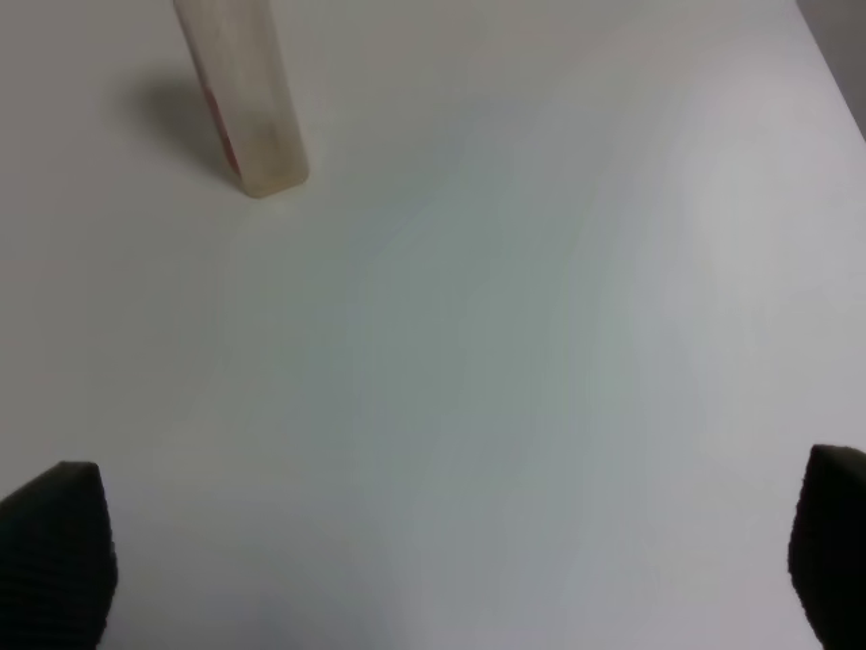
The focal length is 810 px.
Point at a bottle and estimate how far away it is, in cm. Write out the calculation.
Pixel: (230, 34)
Edge pixels: (208, 102), (285, 76)
Apparent size = sqrt((285 - 208)**2 + (102 - 76)**2) = 81 px
Actual size ~ 4.4 cm
Depth = focal length * actual size / apparent size = 810 * 4.4 / 81 = 44.0 cm
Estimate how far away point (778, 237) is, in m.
0.50
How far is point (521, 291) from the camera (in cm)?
47.7
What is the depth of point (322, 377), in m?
0.44
